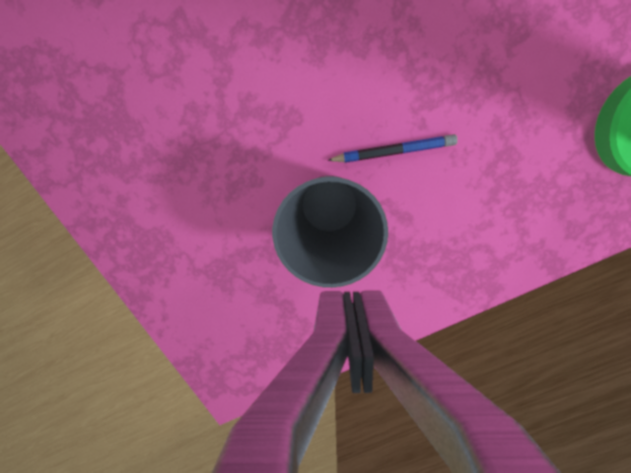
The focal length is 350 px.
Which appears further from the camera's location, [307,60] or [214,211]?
[214,211]

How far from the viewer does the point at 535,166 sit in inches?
12.07

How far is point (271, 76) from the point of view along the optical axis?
0.292m

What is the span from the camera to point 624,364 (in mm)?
564

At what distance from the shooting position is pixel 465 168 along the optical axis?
30.9cm

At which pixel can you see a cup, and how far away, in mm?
(330, 232), 324 mm

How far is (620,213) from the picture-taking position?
1.039 feet

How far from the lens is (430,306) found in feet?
1.152

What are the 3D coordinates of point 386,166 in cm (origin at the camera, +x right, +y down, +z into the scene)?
(6.3, -6.3, 31.1)

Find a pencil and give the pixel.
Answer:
(396, 149)

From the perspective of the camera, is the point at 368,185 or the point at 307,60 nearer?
the point at 307,60

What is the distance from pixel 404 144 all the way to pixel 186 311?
10.57 inches

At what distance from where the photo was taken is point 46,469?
4.391ft

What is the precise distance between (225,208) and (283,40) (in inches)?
5.94

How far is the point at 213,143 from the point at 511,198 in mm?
271

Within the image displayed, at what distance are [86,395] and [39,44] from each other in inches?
51.59

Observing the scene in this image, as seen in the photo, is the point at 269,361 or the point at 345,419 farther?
the point at 345,419

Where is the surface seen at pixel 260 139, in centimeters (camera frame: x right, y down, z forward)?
(-4.8, -8.5, 30.7)

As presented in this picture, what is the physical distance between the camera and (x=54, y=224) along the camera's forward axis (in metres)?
1.036
